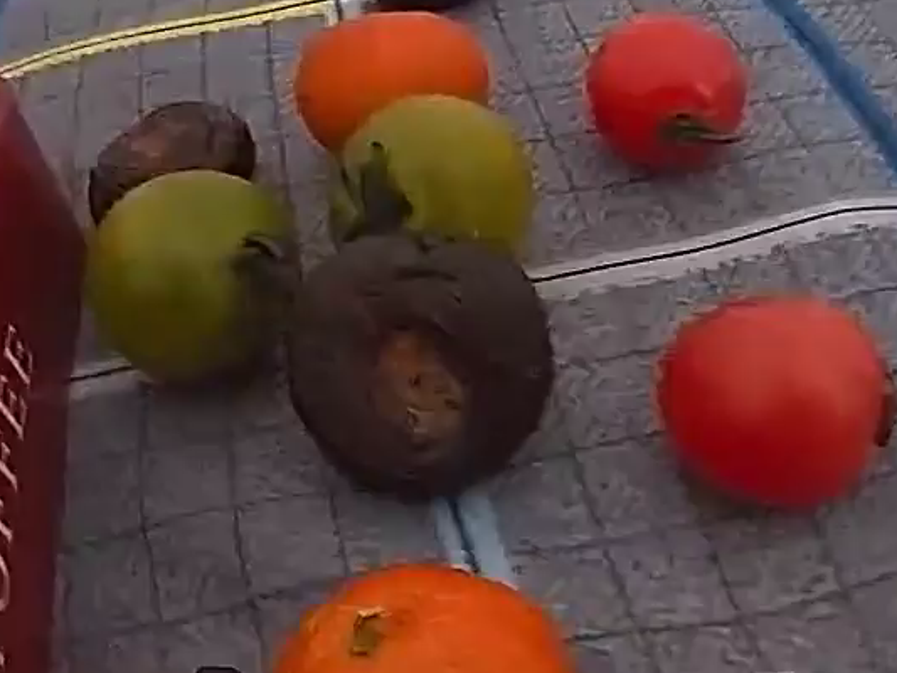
Edge to edge, how wide is the red tomato near 771,401? A rough figure will do. 0.03 meters
Estimate depth: the dark brown fruit near 423,364. A rough figure will do. 0.15 meters
In the actual world, the dark brown fruit near 423,364 is how far from the red tomato near 771,401? A rough figure will do. 0.05 meters
